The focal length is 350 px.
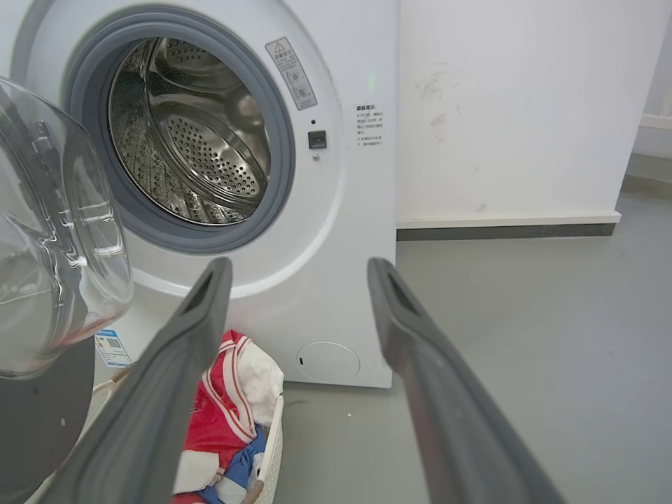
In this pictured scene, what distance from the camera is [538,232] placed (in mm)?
1108

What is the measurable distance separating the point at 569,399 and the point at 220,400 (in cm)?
60.8

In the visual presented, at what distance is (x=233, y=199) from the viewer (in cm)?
88.6

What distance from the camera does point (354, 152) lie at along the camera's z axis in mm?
423

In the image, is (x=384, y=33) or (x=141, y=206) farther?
(x=141, y=206)

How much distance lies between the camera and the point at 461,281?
3.162 feet

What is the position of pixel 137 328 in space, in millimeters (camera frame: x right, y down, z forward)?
(-384, 149, 631)

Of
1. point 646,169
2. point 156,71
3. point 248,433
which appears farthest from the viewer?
point 646,169

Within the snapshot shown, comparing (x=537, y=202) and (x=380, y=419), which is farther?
(x=537, y=202)

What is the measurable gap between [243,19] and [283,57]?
5.8 centimetres

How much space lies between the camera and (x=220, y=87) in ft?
2.484

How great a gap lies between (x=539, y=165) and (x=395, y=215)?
0.741 meters

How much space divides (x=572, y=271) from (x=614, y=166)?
12.17 inches

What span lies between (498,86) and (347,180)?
2.247 ft

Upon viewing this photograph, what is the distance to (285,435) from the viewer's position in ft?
2.002

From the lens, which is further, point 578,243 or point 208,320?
point 578,243

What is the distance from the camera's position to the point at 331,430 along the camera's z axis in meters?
0.616

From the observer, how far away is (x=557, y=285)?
0.923m

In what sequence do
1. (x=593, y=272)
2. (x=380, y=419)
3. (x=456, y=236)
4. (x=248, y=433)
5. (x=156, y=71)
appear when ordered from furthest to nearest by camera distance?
(x=456, y=236)
(x=593, y=272)
(x=156, y=71)
(x=380, y=419)
(x=248, y=433)

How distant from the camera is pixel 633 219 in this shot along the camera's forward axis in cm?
116.7

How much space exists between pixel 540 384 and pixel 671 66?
4.358 feet

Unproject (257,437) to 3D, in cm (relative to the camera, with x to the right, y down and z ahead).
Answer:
(-12.6, 29.6, 54.4)

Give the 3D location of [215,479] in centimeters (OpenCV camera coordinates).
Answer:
(-16.6, 31.6, 46.3)
